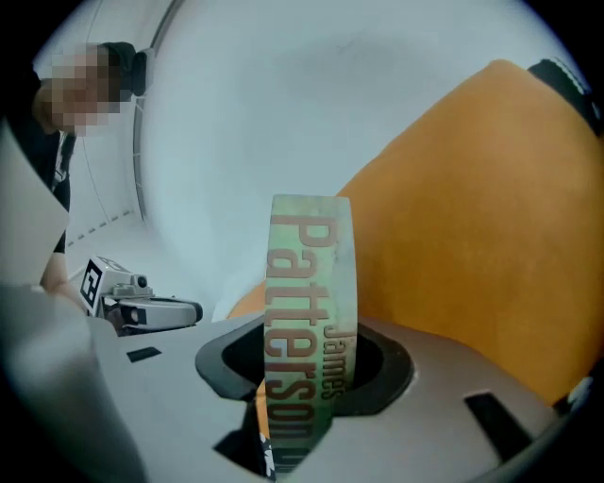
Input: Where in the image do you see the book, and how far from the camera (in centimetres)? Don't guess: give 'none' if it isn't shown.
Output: (x=310, y=274), 8 centimeters
